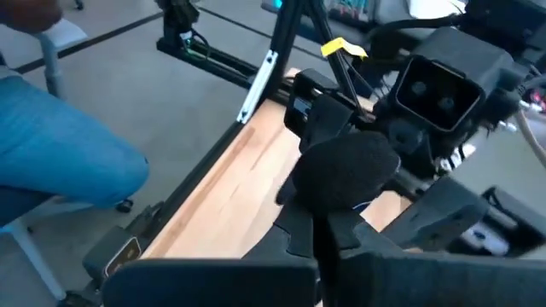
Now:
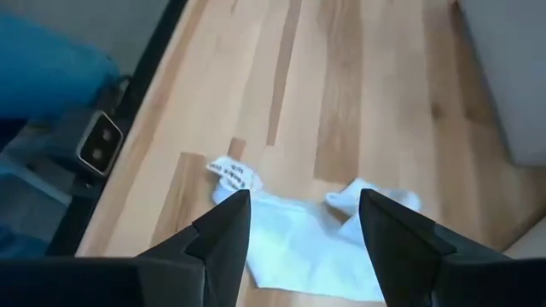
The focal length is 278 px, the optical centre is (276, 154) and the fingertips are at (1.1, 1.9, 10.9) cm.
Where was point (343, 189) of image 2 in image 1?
out of view
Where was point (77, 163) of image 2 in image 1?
[100, 274]
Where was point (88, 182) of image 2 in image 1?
[97, 287]
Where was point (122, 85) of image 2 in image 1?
[153, 212]
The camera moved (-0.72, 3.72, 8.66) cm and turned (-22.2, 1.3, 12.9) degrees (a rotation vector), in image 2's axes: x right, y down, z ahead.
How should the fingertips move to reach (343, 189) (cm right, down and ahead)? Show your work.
Same point in image 1: out of view, so can't triangulate
Depth by eye ≈ 27.2 cm
Right of the camera = (x - centre x) · depth / focal length = (343 - 276) · 27.2 / 278 = 6.6 cm
Down from the camera = (y - centre y) · depth / focal length = (189 - 154) · 27.2 / 278 = 3.4 cm
Offset = (right, down, depth) - fingertips = (6.6, 3.4, 27.2) - (1.1, 1.9, 10.9) = (5.5, 1.5, 16.3) cm
Between the fingers? no
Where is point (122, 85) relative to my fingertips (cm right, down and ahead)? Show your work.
Same point in image 1: (153, 212)
Lens distortion: small
Without the rotation = (153, 212) rotated by (22.2, -1.3, -12.9) degrees = (152, 130)
Disparity in y = 130 - 85 = 45 px
Pixels from centre = 130 - 154 = -24 px
Depth = (focal length · move down - pixels from centre · move ahead) / disparity = (278 · 3.72 - (-24) · 8.66) / 45 = (1034.16 - (-207.84)) / 45 = 1242 / 45 = 27.6 cm
Right of the camera ≈ -15.5 cm
Down from the camera ≈ -6.9 cm
Offset = (right, down, depth) - fingertips = (-15.5, -6.9, 27.6) - (1.1, 1.9, 10.9) = (-16.6, -8.8, 16.7) cm
Between the fingers? no
